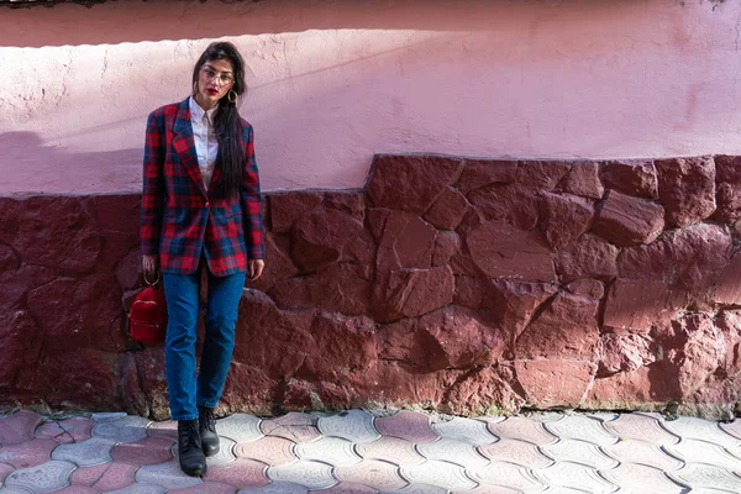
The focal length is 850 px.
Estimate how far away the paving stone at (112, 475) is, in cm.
290.2
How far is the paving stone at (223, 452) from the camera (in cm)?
310.0
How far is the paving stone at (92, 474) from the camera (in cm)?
291.6
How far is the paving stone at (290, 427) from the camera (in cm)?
332.8
